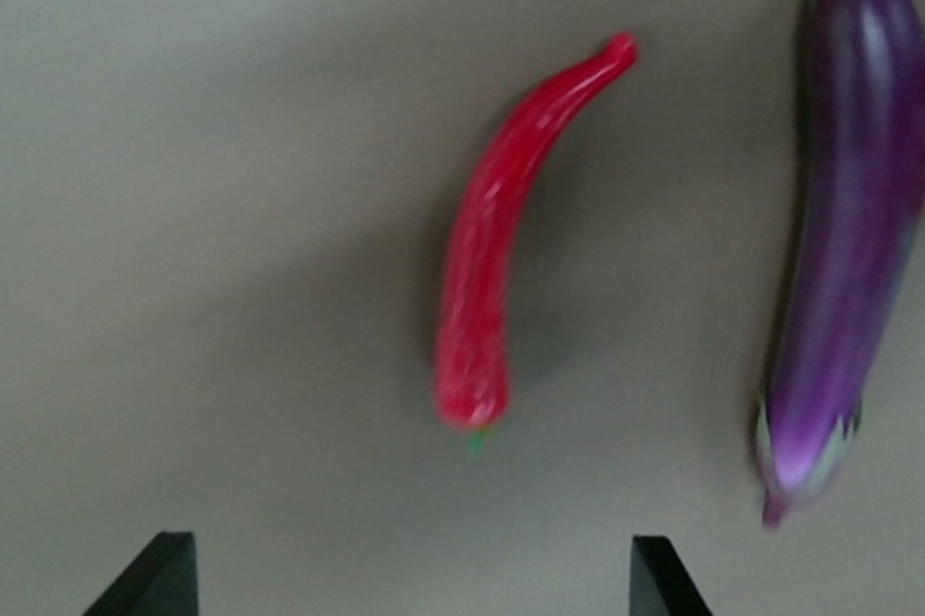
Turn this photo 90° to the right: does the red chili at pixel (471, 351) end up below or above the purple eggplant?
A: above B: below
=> A
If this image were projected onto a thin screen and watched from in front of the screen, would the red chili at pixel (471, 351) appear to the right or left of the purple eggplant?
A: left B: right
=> A
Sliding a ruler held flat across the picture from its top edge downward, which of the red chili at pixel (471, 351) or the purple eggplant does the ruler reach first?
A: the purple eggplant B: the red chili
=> A
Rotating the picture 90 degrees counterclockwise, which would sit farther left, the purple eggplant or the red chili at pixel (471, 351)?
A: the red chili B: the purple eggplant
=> B
